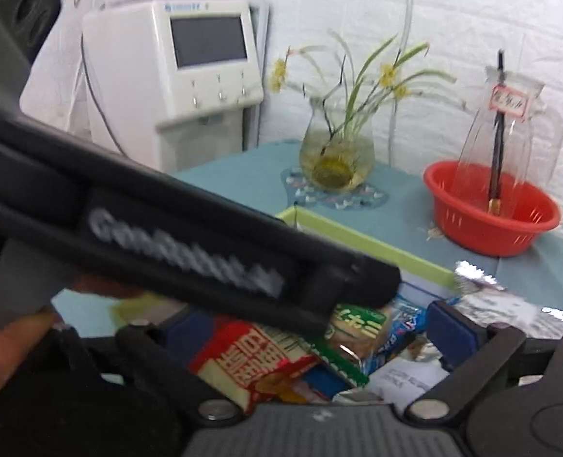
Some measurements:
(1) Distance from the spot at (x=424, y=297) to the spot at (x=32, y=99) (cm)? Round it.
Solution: Approx. 103 cm.
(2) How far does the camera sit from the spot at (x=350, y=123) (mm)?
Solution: Approx. 477 mm.
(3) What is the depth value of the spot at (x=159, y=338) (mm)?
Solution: Approx. 98 mm.
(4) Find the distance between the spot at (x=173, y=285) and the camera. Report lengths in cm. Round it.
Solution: Approx. 6 cm.
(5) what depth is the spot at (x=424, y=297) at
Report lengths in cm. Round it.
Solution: Approx. 23 cm.
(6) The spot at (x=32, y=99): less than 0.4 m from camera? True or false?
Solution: False.
